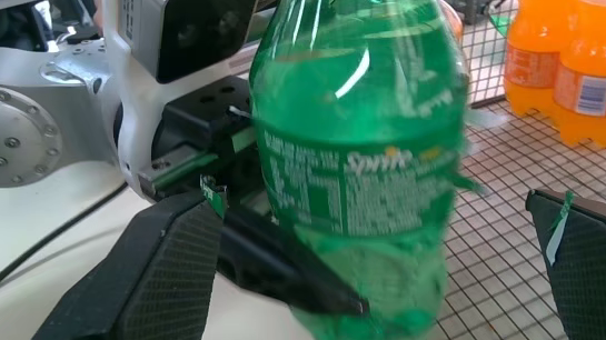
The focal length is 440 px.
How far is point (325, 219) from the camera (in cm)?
12.7
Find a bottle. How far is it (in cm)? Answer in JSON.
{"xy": [358, 162], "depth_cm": 11.5}
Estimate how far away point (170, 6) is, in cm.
12.6
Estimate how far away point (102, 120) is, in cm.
19.8
